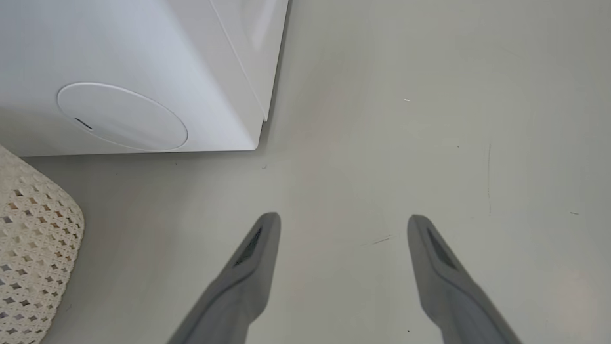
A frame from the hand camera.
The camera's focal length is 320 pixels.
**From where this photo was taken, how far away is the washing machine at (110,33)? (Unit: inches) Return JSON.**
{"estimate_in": 8.3}

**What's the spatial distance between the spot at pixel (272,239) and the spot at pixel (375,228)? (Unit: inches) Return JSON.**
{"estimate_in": 9.0}

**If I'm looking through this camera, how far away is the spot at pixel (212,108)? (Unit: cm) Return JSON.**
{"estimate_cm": 27.6}

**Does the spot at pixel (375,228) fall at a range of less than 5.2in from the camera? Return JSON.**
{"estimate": false}

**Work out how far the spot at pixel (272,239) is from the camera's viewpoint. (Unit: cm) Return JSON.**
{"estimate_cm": 9.0}

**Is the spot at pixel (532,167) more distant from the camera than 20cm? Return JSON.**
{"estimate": true}

